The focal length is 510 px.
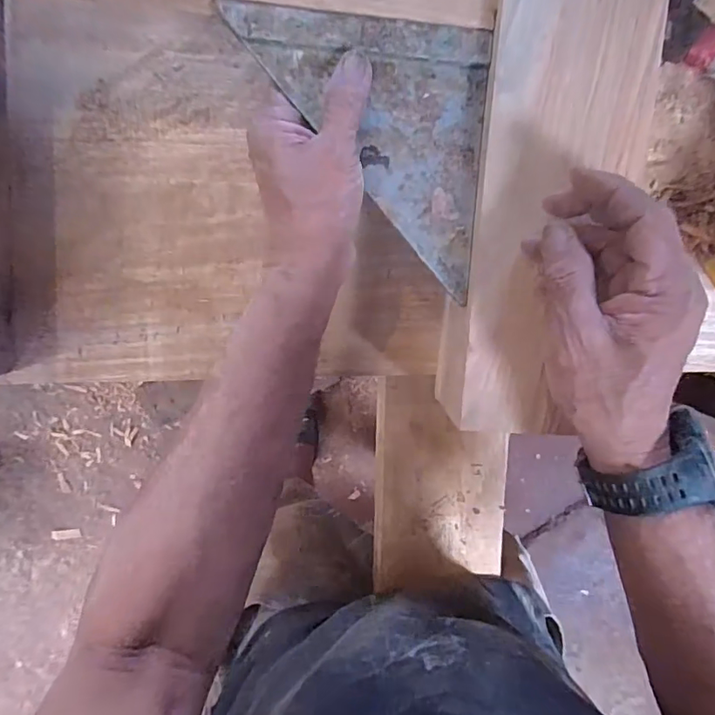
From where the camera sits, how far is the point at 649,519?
0.27 metres

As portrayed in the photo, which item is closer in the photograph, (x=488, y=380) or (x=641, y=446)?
(x=641, y=446)

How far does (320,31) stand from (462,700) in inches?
14.70

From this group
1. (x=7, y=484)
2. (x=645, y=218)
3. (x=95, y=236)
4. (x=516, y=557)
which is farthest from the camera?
(x=7, y=484)

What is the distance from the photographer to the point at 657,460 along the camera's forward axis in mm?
266

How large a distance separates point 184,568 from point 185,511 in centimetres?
3.0

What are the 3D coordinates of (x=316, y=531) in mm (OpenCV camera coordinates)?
(-48, 208, 610)

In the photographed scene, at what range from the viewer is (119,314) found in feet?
1.31

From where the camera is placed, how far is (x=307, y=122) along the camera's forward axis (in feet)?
1.01

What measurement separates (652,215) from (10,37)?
44.3 centimetres

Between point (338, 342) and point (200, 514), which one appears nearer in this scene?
point (200, 514)

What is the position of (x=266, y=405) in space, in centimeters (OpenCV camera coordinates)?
(-5.3, 2.8, 29.6)

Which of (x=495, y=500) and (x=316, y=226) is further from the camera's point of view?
(x=495, y=500)

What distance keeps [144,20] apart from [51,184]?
0.14m

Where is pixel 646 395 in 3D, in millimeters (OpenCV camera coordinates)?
(148, 19, 257)

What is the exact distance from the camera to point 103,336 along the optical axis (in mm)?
402

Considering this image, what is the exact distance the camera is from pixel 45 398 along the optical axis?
46.71 inches

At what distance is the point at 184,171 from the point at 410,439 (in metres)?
0.31

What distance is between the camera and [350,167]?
289mm

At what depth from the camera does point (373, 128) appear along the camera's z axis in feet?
1.02

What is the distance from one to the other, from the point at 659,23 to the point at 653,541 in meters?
0.30

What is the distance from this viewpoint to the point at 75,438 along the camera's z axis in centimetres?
121.1

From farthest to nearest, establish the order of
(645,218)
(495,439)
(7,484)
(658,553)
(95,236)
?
1. (7,484)
2. (495,439)
3. (95,236)
4. (658,553)
5. (645,218)
